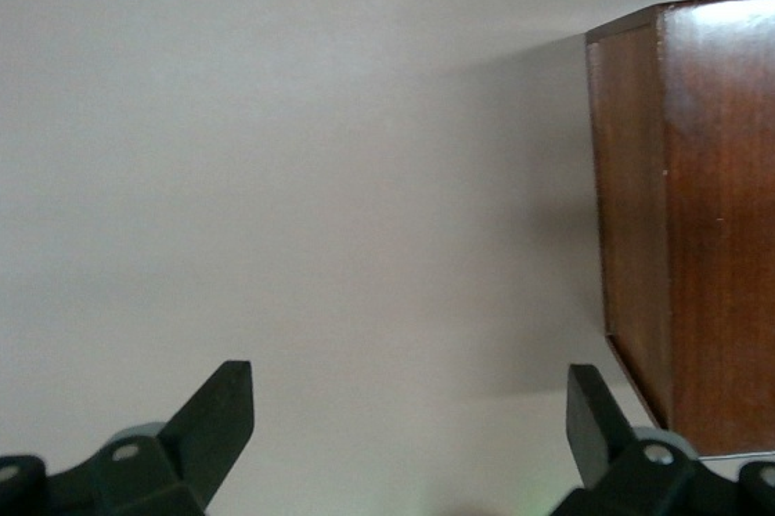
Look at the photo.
How far should the hand move laterally to line up with the box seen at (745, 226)? A rough figure will do. 22 centimetres right
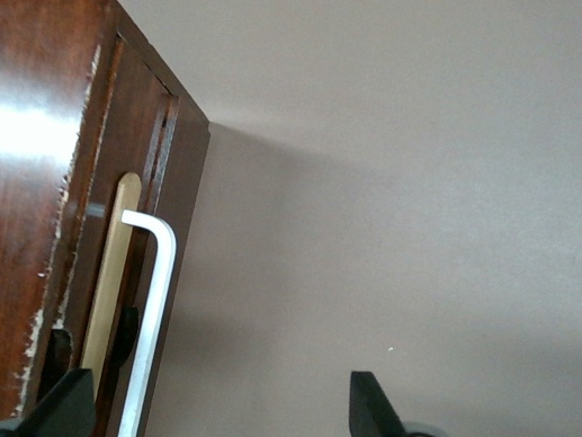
How far should the hand move laterally to line up with the handle seen at (151, 314)? A rough figure will do. 4 centimetres left
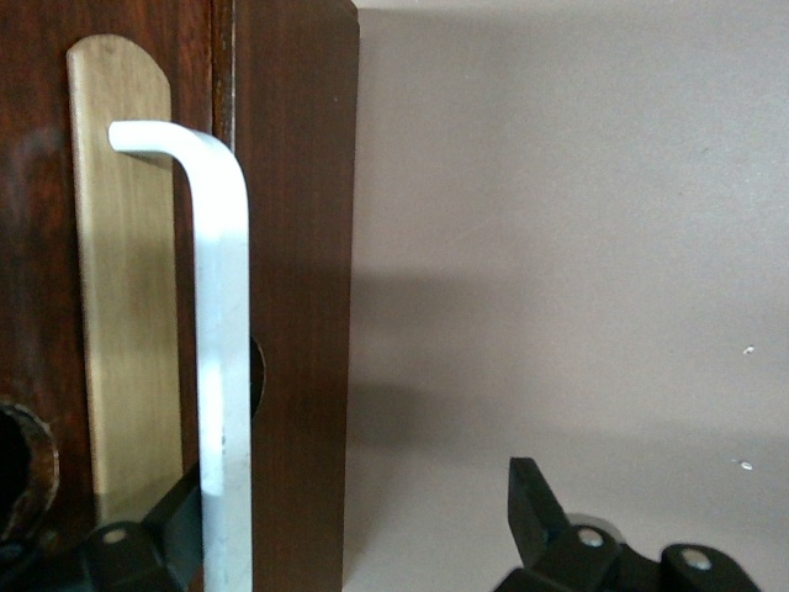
How far should the hand move laterally to line up with the brass plate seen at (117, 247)? A rough figure will do. 6 centimetres left
